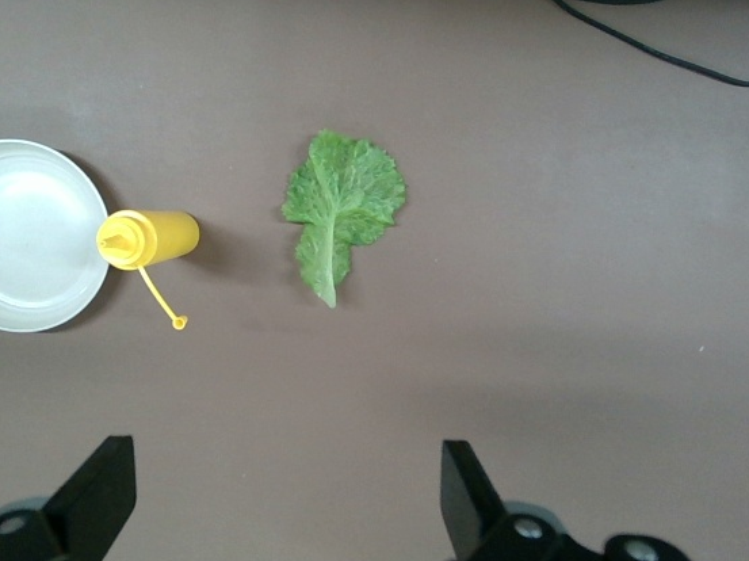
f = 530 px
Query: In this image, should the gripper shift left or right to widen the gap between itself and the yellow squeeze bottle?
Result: right
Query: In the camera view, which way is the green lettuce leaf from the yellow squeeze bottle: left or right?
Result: right
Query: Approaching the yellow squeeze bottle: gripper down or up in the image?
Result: up
